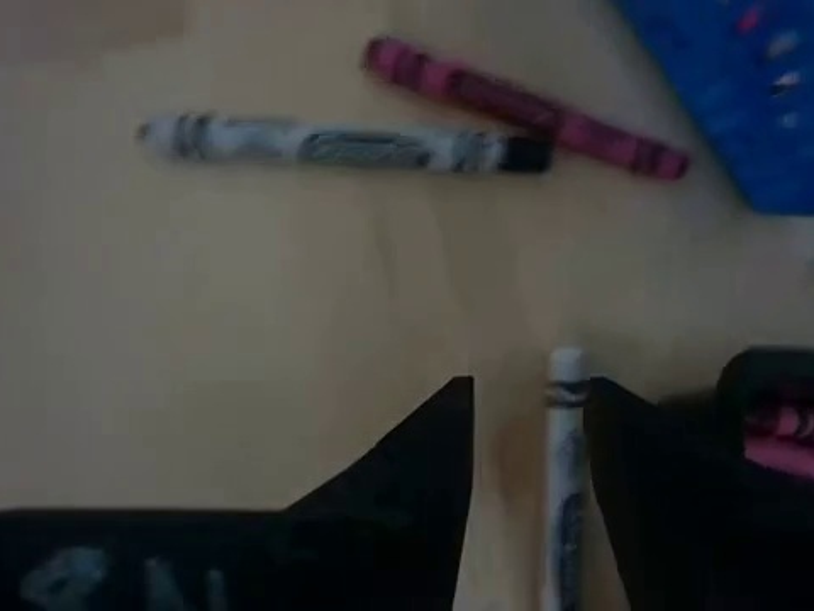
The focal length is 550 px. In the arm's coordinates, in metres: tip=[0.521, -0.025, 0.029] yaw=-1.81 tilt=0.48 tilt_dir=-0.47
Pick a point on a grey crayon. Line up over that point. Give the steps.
Grey crayon: pixel (567, 459)
Where the gripper would land: (513, 400)
Error right in the picture ≈ 0.013 m
Error up in the picture ≈ -0.014 m
Picture right, in the arm's axes = (cos(yaw), sin(yaw)) = (cos(-1.81), sin(-1.81)) = (-0.237, -0.972)
Picture up, in the arm's axes = (-sin(yaw), cos(yaw)) = (0.972, -0.237)
Move = error right · picture right + error up · picture up = 0.013 · (-0.237, -0.972) + (-0.014) · (0.972, -0.237) = (-0.017, -0.009) m
Target = tip + move = (0.521, -0.025) + (-0.017, -0.009) = (0.504, -0.034) m
Distance to move = √((-0.017)² + (-0.009)²) = 0.019 m
Lined up before moving (within 0.02 m)? 0.019 < 0.02, so yes
